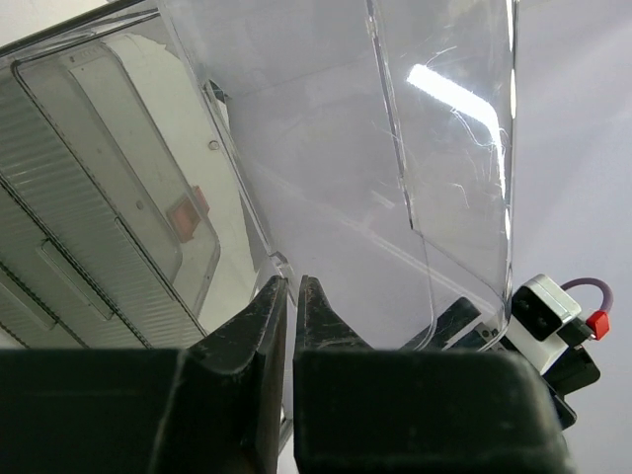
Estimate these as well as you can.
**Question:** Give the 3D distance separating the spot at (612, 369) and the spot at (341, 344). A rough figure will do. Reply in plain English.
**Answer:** A straight line from the spot at (612, 369) to the spot at (341, 344) would be 93 cm long.

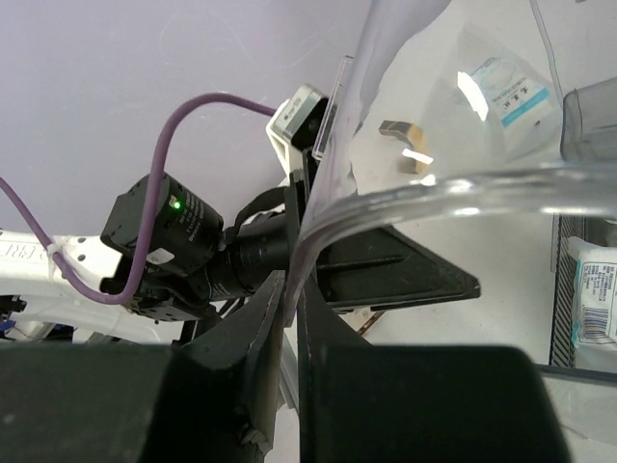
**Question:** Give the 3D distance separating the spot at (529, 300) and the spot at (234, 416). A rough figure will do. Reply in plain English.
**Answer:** A straight line from the spot at (529, 300) to the spot at (234, 416) would be 41 cm long.

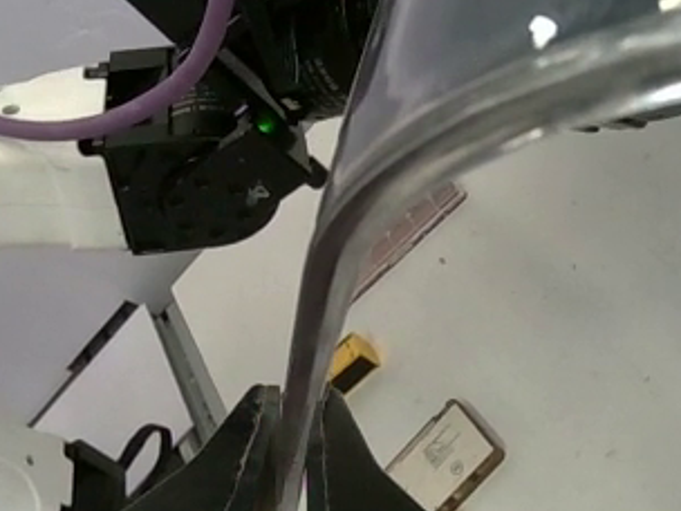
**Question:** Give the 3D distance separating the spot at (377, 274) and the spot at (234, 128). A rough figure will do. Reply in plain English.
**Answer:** A straight line from the spot at (377, 274) to the spot at (234, 128) would be 34 cm long.

